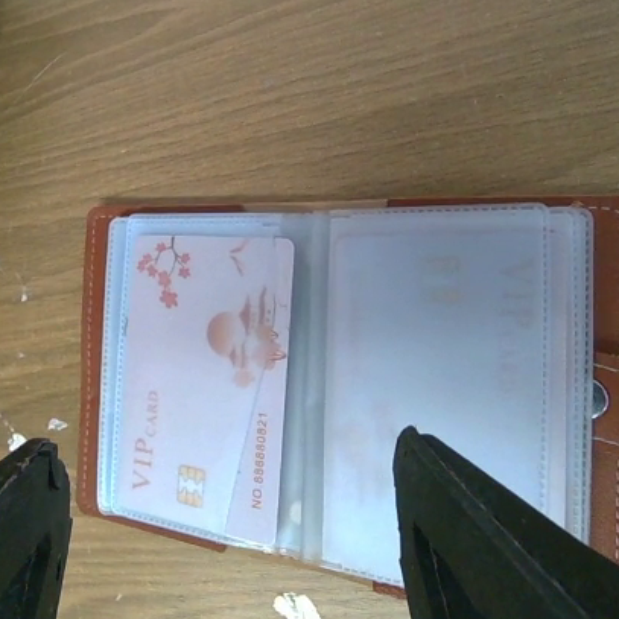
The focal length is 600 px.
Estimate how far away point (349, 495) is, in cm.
15.3
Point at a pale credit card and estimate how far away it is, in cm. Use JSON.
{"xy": [207, 326], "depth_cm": 17.6}
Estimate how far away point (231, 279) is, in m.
0.173
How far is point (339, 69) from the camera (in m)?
0.175
